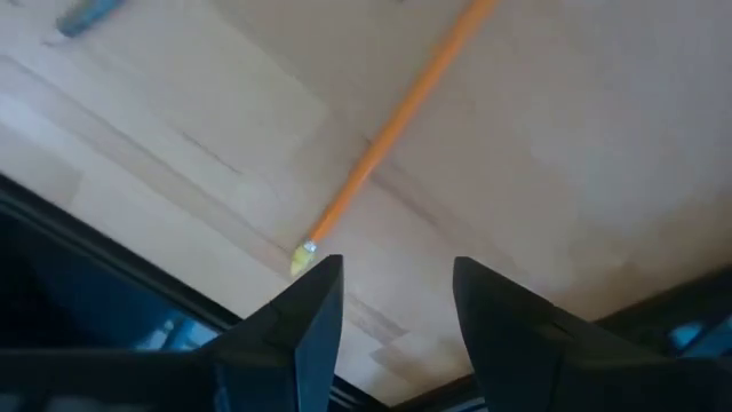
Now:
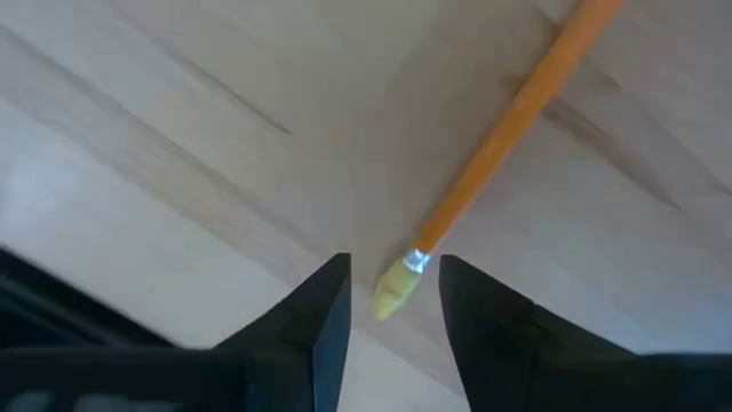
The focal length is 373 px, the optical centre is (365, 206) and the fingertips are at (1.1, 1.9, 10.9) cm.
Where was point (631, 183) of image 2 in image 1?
[416, 214]
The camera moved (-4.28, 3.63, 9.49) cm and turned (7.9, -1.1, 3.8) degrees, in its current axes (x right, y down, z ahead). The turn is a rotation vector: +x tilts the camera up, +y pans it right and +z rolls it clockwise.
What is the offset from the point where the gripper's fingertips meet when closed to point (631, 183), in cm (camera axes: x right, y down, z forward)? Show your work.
Same point in image 1: (416, 214)
Lens distortion: small
Without the rotation = (416, 214) rotated by (-7.9, 1.1, -3.8) degrees = (426, 262)
Shift in x = 426 - 631 = -205 px
Pixels from centre = 426 - 365 = 61 px
Depth = (focal length * move right - pixels from centre * move ahead) / shift = (373 * (-4.28) - 61 * 9.49) / (-205) = (-1596.44 - 578.89) / (-205) = -2175.33 / (-205) = 10.6 cm
Right of the camera = (x - centre x) * depth / focal length = (631 - 365) * 10.6 / 373 = 7.6 cm
Down from the camera = (y - centre y) * depth / focal length = (183 - 206) * 10.6 / 373 = -0.7 cm
Offset = (right, down, depth) - fingertips = (7.6, -0.7, 10.6) - (1.1, 1.9, 10.9) = (6.5, -2.6, -0.3) cm
If I closed now, would that point be between the fingertips? no
